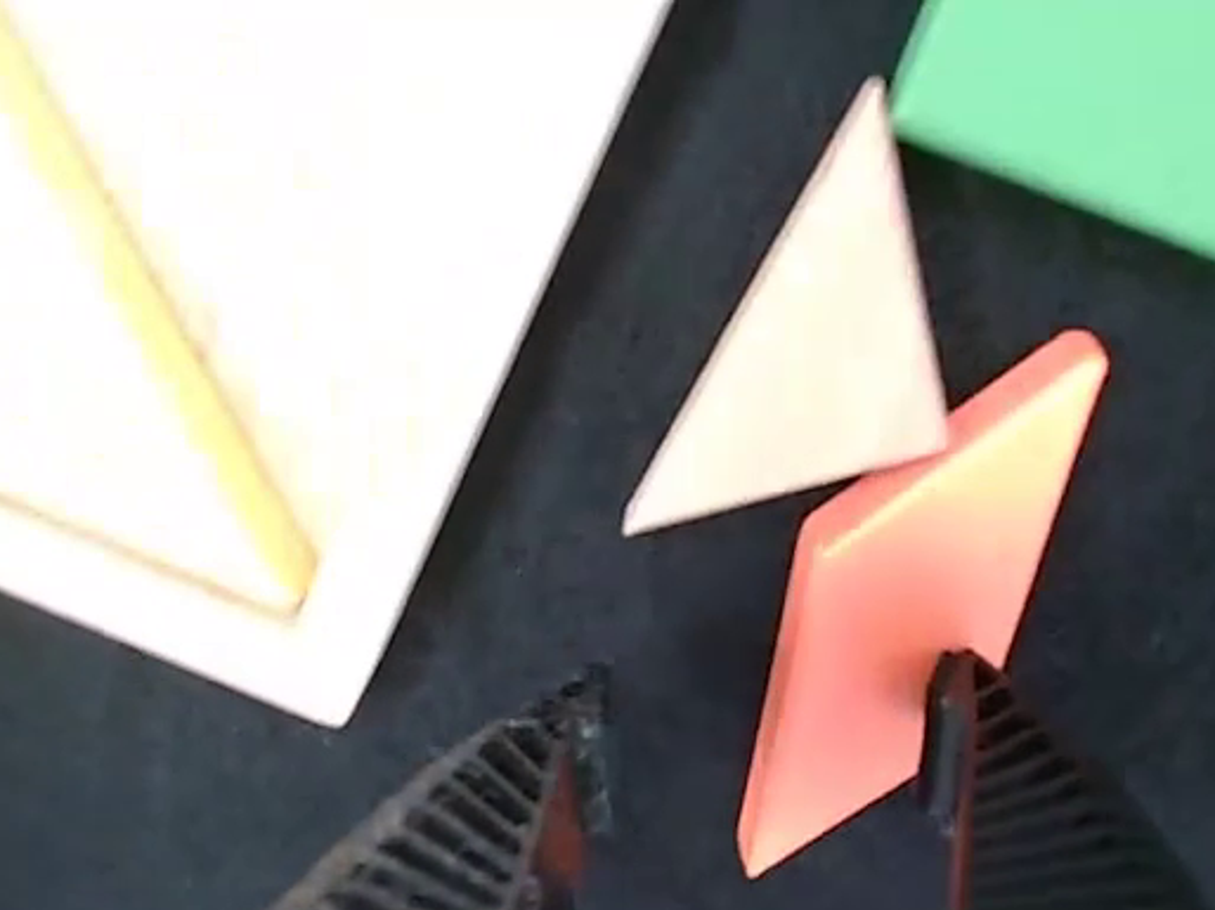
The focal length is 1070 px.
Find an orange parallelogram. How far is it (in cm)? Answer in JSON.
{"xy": [923, 580], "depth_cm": 11.7}
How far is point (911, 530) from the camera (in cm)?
11.3
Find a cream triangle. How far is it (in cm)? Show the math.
Pixel: (816, 355)
Edge pixels: (740, 300), (947, 415)
Span in the image = sqrt((947 - 740)**2 + (415 - 300)**2) = 237 px
True span ~ 2.3 cm
Depth = focal length * true span / span in the image = 1070 * 2.3 / 237 = 10.4 cm
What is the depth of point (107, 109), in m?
0.101
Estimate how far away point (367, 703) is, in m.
0.133
